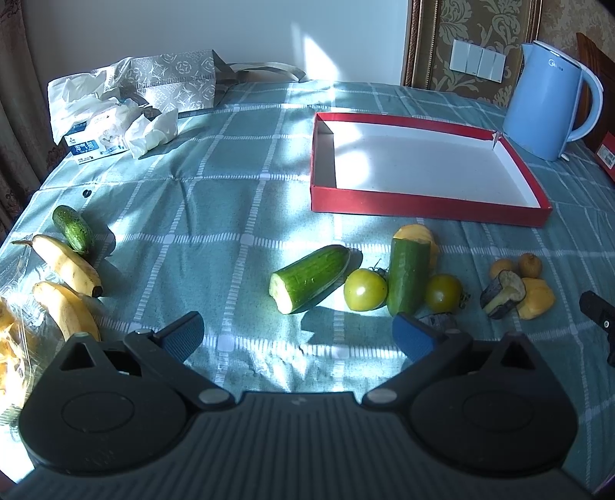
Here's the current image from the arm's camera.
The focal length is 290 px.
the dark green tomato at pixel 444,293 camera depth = 20.5 centimetres
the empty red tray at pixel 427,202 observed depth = 27.2 centimetres
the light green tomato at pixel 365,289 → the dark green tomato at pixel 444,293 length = 6.6 centimetres
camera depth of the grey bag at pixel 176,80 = 45.2 centimetres
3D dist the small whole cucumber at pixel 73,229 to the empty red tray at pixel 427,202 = 39.7 centimetres
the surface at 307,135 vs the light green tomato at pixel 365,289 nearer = The light green tomato at pixel 365,289
